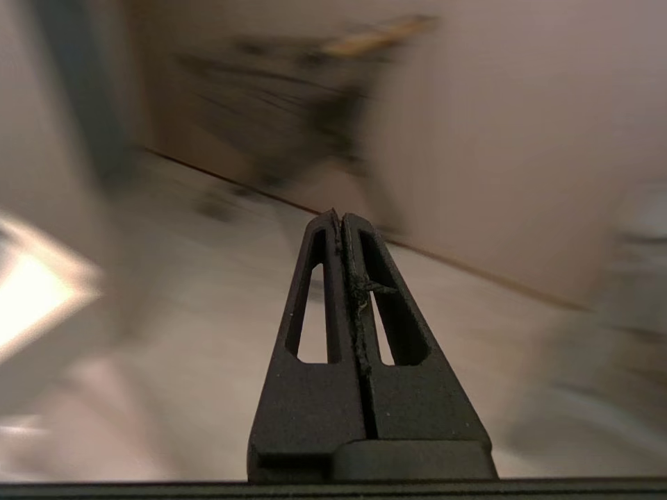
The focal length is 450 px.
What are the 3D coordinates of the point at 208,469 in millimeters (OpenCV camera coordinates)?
(-354, 619, 1247)

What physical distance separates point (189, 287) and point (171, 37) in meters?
1.127

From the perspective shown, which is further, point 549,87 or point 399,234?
point 399,234

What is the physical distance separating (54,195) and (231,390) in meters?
0.790

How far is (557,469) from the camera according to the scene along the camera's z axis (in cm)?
139.6

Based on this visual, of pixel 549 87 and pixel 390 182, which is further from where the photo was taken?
pixel 390 182

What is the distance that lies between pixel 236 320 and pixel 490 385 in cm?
94.8

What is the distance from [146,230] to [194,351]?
29.85 inches

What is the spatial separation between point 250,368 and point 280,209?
96.6 centimetres

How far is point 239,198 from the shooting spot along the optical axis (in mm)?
2305

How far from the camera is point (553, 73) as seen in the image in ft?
4.561

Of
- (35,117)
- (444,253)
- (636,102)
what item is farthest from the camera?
(444,253)

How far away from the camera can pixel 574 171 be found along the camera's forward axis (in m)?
1.538

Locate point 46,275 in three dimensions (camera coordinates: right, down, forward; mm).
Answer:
(-379, 33, 571)

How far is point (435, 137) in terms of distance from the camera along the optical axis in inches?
66.50

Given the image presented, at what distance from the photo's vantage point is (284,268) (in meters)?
1.939

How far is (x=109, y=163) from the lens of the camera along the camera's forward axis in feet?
7.479

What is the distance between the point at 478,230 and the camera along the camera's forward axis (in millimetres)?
1856

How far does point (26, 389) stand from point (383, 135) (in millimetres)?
1507

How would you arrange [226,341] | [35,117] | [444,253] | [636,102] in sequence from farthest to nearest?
[444,253] → [226,341] → [636,102] → [35,117]

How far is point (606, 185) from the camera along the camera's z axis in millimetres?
1516

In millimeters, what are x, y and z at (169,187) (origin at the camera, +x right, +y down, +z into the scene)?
(-864, -329, 2322)

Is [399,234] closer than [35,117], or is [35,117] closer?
[35,117]
